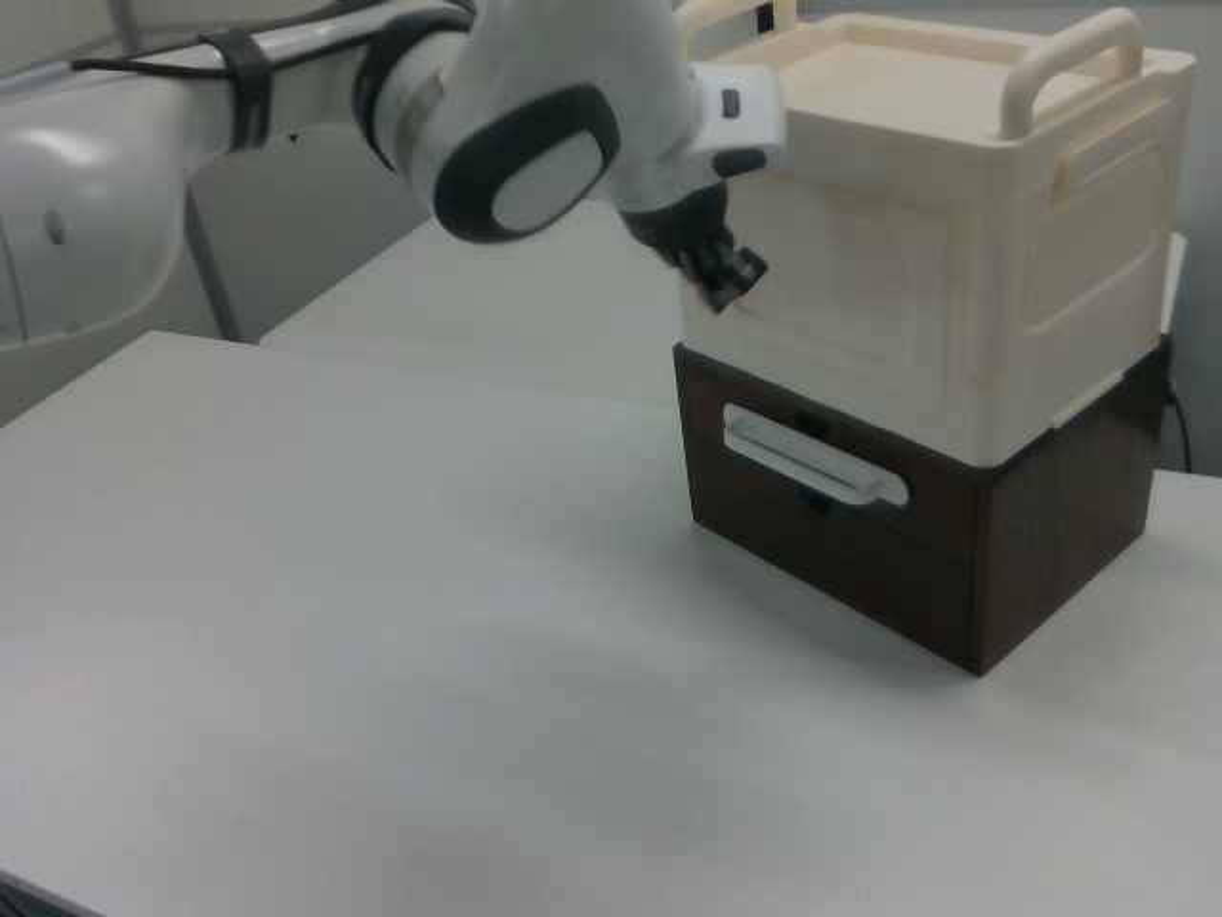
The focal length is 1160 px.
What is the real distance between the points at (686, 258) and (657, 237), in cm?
4.7
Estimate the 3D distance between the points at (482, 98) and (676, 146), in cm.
13.4
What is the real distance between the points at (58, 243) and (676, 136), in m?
0.348
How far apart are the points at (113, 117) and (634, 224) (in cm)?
34.2
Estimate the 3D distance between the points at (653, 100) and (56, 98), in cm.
30.6
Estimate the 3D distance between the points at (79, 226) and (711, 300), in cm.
49.5
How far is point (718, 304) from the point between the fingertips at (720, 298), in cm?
1.4
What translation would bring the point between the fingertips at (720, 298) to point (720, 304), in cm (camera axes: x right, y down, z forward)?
-0.1, 0.6, -1.4
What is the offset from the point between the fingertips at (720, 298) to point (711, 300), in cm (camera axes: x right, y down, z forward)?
-0.9, 0.4, -2.0
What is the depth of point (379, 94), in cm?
65.4
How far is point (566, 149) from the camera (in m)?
0.624
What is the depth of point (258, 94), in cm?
63.8
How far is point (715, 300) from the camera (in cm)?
89.0
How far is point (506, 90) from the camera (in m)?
0.608
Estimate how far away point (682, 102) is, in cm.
67.8
